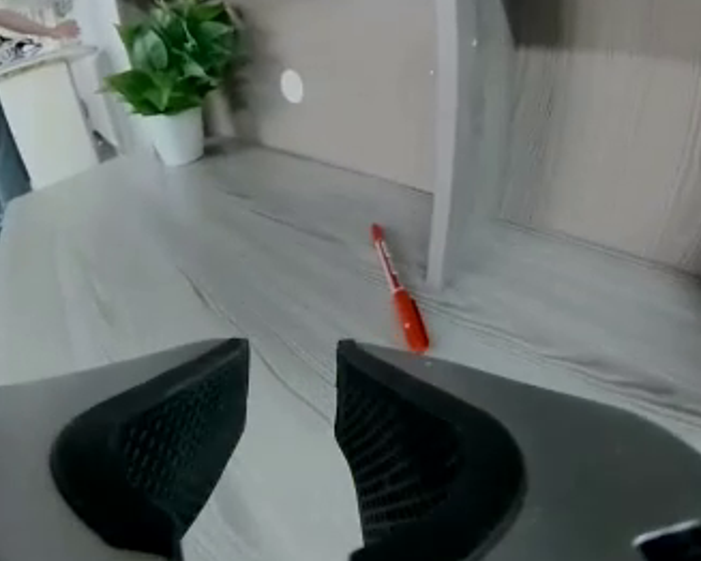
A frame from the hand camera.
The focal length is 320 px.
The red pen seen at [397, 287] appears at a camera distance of twenty-five centimetres.
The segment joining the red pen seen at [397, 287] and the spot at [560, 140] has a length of nineteen centimetres.
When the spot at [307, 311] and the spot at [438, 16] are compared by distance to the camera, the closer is the spot at [438, 16].
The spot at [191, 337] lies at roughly twenty-three centimetres from the camera.
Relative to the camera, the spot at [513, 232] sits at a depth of thirty centimetres.
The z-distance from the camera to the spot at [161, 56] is thirty-two centimetres.
